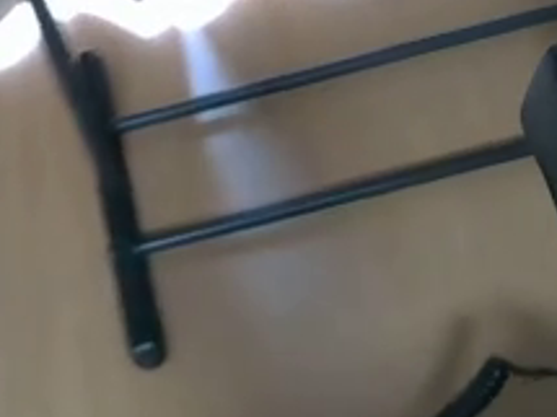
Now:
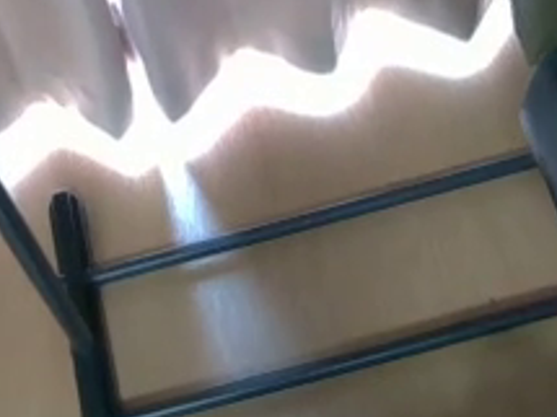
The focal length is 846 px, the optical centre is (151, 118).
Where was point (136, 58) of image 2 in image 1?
out of view
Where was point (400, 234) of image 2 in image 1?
[401, 85]
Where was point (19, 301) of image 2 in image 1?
[47, 150]
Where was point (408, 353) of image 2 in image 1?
[407, 185]
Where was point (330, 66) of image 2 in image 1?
out of view
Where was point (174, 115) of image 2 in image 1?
out of view
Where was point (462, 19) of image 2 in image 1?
out of view
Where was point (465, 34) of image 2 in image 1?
out of view
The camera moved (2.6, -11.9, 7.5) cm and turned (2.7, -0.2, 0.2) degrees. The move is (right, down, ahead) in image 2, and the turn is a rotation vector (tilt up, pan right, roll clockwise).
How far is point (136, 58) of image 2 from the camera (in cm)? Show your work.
In image 1: out of view, so can't triangulate
Estimated depth ≈ 95.4 cm
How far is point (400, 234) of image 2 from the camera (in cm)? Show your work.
In image 1: (401, 85)
Lens distortion: small
Corrected for the turn = (401, 85) rotated by (-2.7, 0.2, -0.2) degrees = (404, 124)
Parallax in y = 124 - 234 = -110 px
Pixels from centre = 124 - 118 = 6 px
Depth = (focal length · move down - pixels from centre · move ahead) / parallax = (846 · (-11.9) - 6 · 7.5) / (-110) = (-10067.4 - 45) / (-110) = -10112.4 / (-110) = 91.9 cm
